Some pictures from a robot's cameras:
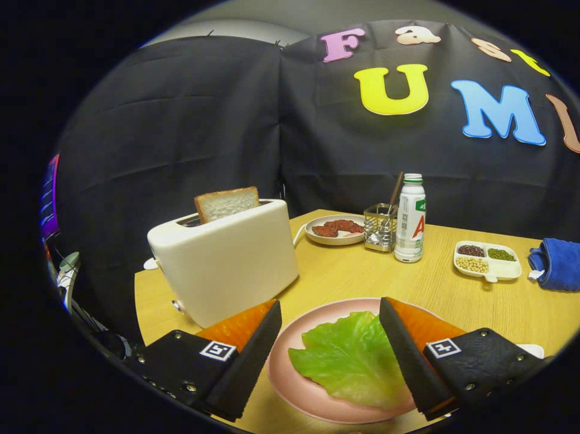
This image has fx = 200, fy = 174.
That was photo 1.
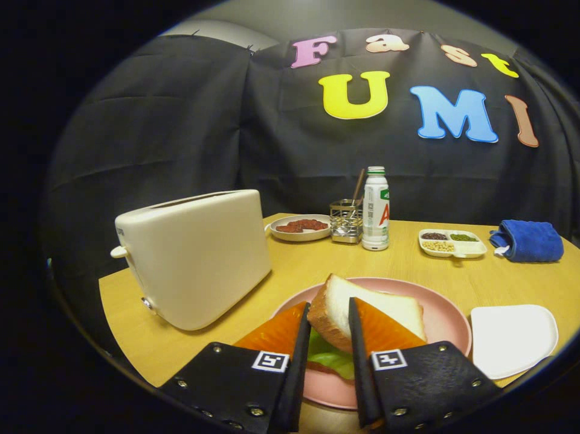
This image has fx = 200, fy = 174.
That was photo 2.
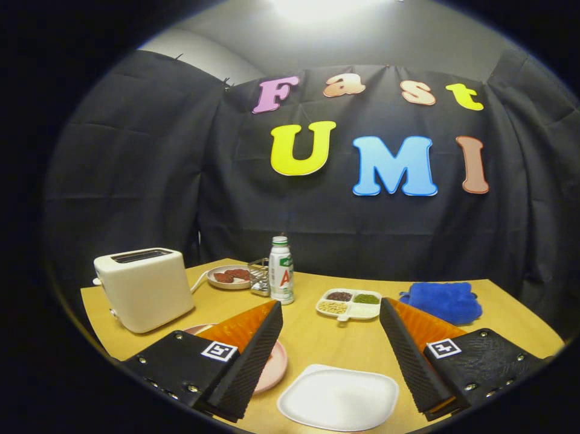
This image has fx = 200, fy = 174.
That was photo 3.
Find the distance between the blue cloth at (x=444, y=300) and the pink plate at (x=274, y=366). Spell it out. Thirty-six centimetres.
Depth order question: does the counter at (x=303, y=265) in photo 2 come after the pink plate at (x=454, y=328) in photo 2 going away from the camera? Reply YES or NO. YES.
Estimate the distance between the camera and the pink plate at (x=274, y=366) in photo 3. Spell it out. Twenty-two centimetres.
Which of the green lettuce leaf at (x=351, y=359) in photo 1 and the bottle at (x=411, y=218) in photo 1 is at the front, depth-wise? The green lettuce leaf.
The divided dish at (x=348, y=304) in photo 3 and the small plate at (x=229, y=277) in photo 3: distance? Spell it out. Forty-two centimetres.
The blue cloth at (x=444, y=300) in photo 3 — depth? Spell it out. Twenty-eight centimetres.
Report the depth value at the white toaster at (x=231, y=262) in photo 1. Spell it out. Twenty-four centimetres.
